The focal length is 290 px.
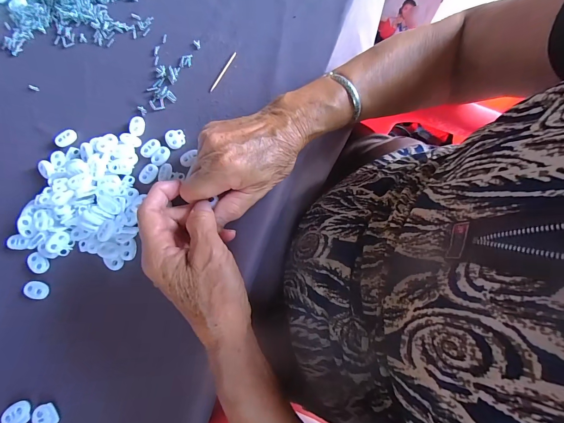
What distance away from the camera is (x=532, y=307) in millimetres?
133

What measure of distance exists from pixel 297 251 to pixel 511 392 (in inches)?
8.28

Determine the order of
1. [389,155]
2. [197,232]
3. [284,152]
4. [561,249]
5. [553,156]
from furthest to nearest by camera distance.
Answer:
[389,155]
[284,152]
[197,232]
[553,156]
[561,249]

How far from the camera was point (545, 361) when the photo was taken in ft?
0.402

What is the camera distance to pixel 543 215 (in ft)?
0.490

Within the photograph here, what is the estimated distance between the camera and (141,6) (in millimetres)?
372

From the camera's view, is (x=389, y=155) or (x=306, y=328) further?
(x=389, y=155)

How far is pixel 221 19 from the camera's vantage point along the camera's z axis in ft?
1.191

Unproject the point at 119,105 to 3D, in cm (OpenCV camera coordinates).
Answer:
(-18.7, -12.1, 33.6)

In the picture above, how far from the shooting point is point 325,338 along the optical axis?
0.274 m

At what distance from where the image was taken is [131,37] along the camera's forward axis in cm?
36.5

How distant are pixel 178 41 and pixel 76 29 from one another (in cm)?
13.1

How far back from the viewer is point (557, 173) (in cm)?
15.3

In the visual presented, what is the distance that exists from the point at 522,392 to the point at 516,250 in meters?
0.066

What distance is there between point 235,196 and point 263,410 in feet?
0.522

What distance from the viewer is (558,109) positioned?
17.7cm

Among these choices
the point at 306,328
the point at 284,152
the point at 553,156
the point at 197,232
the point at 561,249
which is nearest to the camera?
the point at 561,249

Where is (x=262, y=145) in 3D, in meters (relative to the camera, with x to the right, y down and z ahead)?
(-0.017, -0.056, 0.250)

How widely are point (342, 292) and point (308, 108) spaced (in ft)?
0.554

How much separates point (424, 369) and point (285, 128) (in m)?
0.204

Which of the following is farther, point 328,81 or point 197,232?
point 328,81

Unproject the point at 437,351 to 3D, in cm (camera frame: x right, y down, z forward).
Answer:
(8.6, 7.8, 16.3)

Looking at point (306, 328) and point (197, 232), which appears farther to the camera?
point (306, 328)
